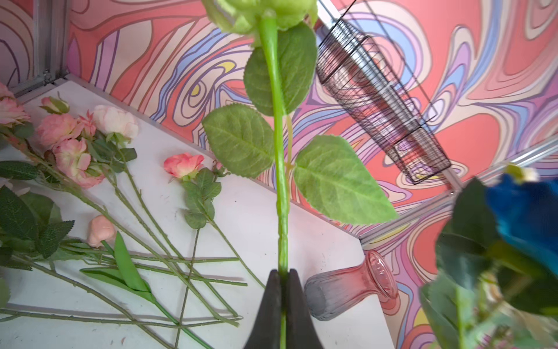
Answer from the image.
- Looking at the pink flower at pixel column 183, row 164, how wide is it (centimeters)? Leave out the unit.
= 4.8
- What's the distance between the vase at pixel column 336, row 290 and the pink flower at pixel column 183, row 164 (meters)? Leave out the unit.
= 0.459
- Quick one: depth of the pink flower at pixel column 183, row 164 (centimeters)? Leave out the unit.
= 44.5
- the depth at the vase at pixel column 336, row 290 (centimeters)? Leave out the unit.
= 47.7
